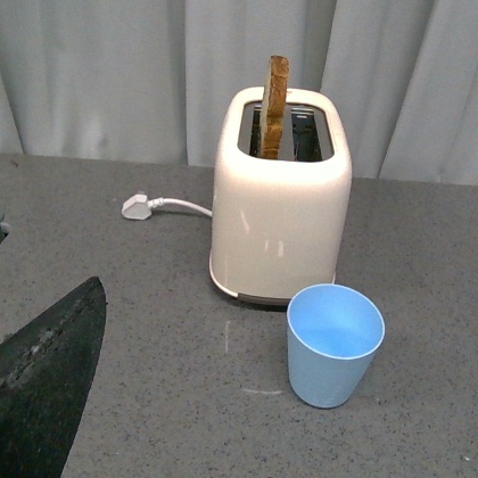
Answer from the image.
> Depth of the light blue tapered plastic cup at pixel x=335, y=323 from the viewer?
Around 409 mm
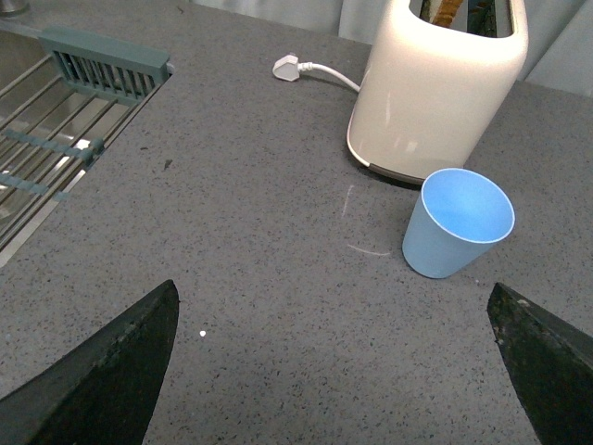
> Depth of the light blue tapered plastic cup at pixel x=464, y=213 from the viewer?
Around 348 mm
